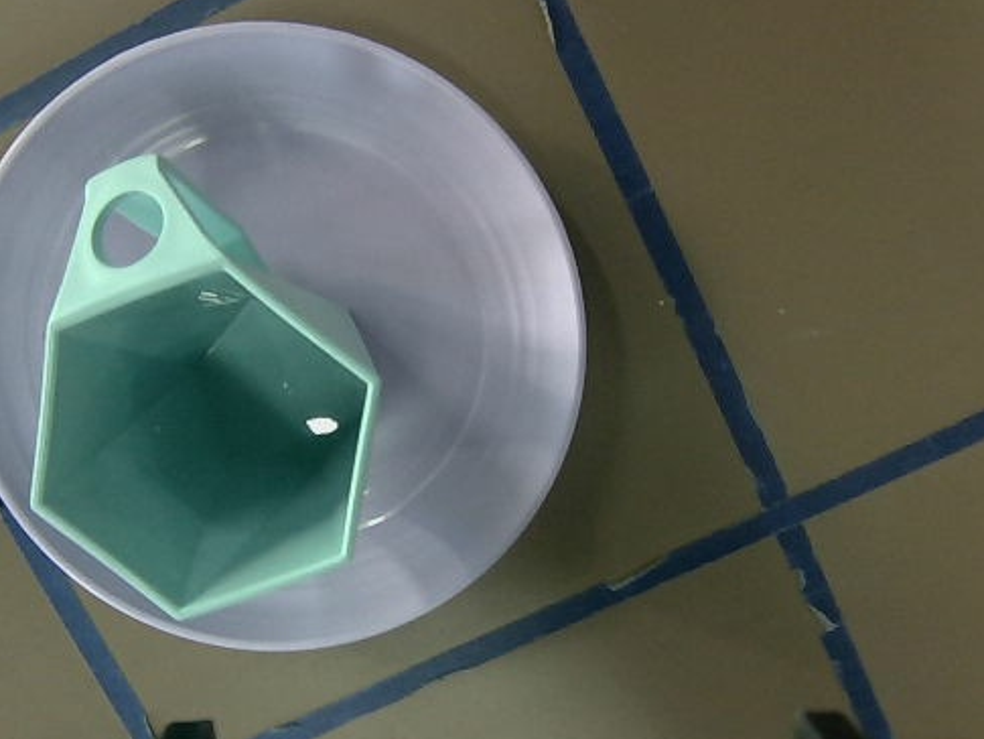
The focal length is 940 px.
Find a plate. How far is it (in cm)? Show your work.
Pixel: (376, 187)
Edges: (268, 23), (268, 648)
Apparent span = 648 - 23 = 625 px
Physical span ~ 19.7 cm
Depth = focal length * physical span / apparent span = 940 * 19.7 / 625 = 29.6 cm
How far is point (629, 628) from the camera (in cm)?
33.6
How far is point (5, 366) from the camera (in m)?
0.307
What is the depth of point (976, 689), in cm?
33.5
